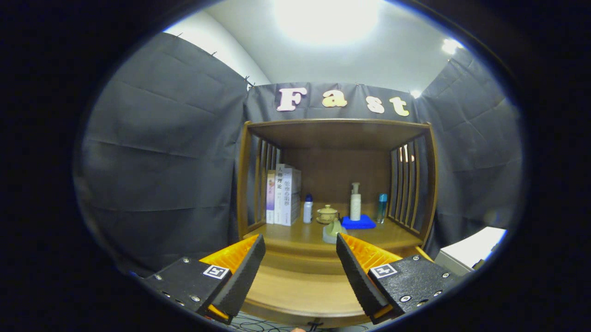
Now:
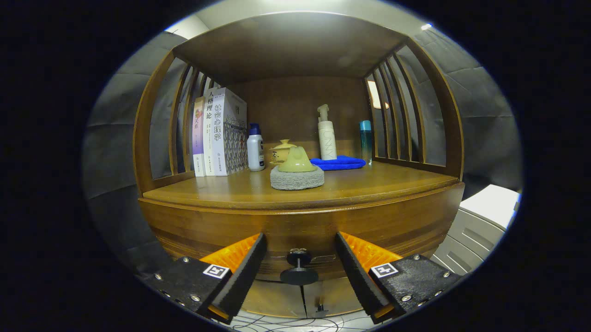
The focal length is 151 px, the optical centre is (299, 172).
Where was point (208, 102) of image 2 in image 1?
[278, 175]
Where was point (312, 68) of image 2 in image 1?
[351, 146]
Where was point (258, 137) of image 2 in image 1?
[311, 203]
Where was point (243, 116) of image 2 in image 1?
[299, 183]
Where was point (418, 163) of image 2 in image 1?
[408, 227]
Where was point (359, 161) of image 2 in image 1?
[372, 224]
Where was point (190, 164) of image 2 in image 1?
[264, 215]
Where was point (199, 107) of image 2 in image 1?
[272, 178]
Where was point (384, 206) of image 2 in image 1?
hidden
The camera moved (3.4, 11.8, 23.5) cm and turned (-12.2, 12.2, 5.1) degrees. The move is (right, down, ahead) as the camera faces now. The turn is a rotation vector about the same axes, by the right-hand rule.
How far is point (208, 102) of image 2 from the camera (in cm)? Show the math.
In image 1: (278, 175)
Lens distortion: too large to triangulate
Estimated depth ≈ 29.6 cm
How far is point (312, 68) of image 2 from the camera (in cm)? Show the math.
In image 1: (351, 146)
Lens distortion: too large to triangulate
Estimated depth ≈ 38.9 cm
